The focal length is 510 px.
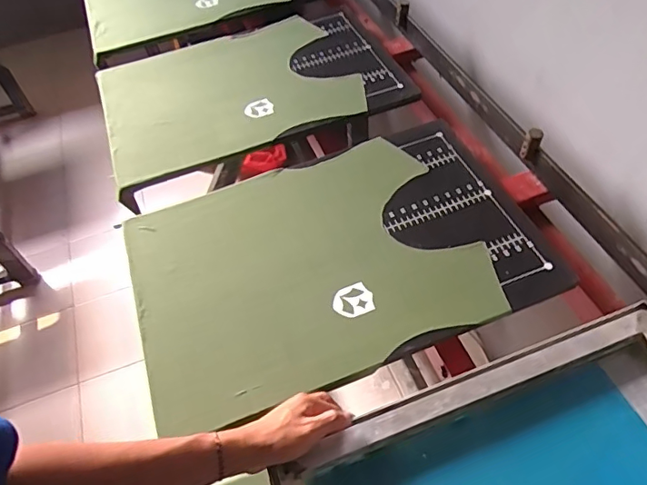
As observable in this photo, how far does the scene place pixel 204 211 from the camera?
86.1 cm

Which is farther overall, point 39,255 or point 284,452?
point 39,255

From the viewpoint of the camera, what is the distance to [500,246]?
76.4 cm

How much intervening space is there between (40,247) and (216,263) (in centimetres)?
175.9

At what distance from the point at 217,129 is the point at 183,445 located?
0.65 metres

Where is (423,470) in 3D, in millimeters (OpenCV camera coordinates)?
(112, 254, 563)

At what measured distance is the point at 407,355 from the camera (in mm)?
677

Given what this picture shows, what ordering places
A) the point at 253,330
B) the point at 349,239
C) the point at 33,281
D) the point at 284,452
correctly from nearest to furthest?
1. the point at 284,452
2. the point at 253,330
3. the point at 349,239
4. the point at 33,281

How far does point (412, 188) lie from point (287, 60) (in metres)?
0.49

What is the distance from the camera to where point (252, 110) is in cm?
103.8

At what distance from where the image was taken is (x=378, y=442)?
1.923 feet

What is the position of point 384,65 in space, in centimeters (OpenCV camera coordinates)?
(13.4, -38.6, 110.6)

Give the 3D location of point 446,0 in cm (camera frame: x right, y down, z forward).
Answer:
(29.4, -57.9, 120.8)

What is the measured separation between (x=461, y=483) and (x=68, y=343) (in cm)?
170.8

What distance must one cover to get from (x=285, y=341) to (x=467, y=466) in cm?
27.7

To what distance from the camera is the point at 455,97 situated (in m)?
1.17

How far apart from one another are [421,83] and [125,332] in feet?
4.36

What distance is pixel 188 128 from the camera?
100.9cm

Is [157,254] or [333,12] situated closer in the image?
[157,254]

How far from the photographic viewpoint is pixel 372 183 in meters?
0.87

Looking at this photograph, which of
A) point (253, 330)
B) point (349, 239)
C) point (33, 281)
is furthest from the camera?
point (33, 281)

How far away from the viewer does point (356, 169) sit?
89.1 cm

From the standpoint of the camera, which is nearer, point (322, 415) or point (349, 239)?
point (322, 415)
